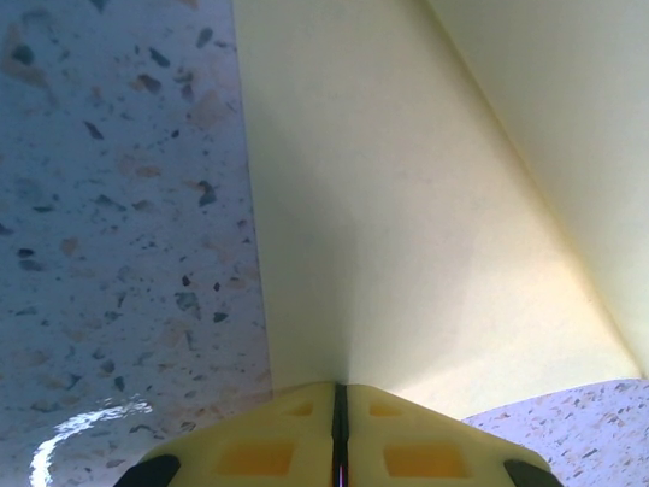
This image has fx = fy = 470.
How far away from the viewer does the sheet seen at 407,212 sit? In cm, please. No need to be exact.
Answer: 8 centimeters
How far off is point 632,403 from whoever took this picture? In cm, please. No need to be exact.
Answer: 14 centimeters
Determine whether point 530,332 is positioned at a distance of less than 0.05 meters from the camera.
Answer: No
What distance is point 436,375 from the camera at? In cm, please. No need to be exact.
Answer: 10 centimeters
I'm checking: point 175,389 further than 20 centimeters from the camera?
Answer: No
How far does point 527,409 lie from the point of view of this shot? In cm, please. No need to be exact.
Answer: 12 centimeters
